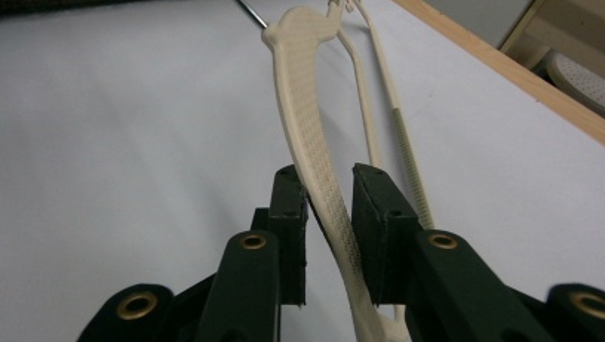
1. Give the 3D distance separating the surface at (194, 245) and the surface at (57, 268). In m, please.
I'd say 0.053 meters.
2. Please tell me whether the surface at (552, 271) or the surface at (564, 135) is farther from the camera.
That's the surface at (564, 135).
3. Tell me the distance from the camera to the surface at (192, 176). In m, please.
Roughly 0.168 meters from the viewpoint.
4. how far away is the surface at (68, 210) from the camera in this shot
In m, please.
It's about 0.144 meters away.
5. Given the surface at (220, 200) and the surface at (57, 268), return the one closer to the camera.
That would be the surface at (57, 268).
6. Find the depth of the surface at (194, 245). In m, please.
Roughly 0.145 meters from the viewpoint.
